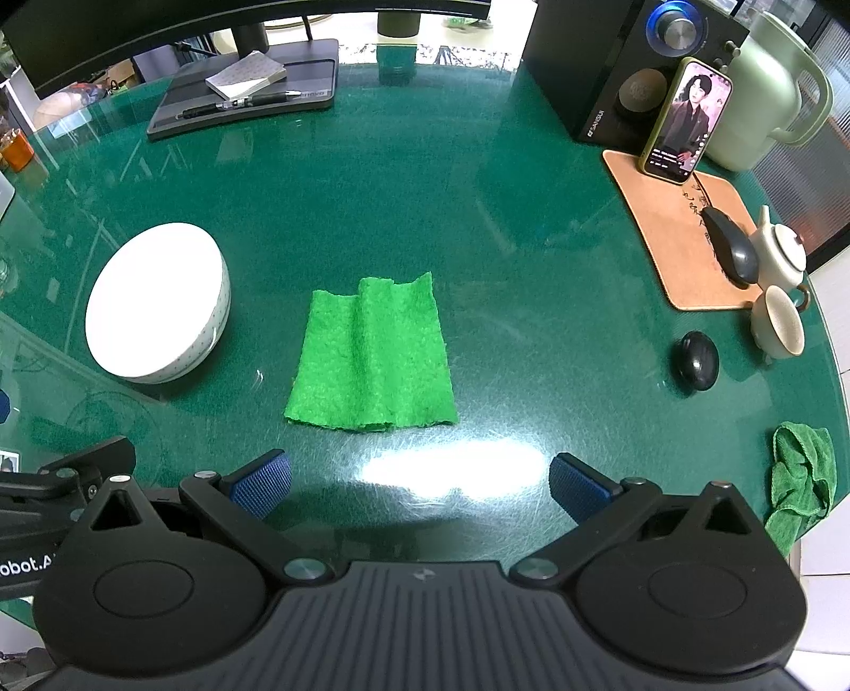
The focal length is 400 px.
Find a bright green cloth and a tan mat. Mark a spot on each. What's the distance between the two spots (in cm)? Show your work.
Bright green cloth: pixel (372, 354), depth ≈ 24.2 cm
Tan mat: pixel (670, 213), depth ≈ 35.3 cm
Offset across the image ≈ 34.3 cm
Depth offset = 35.3 - 24.2 = 11.1 cm
Distance = sqrt(offset across the image^2 + depth offset^2) = sqrt(34.3^2 + 11.1^2) = 36.1 cm
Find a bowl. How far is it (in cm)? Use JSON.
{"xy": [157, 301], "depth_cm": 20.7}
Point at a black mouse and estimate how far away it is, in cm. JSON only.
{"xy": [731, 250], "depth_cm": 32.1}
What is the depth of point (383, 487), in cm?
24.2
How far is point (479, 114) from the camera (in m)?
0.373
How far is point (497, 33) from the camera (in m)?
0.549
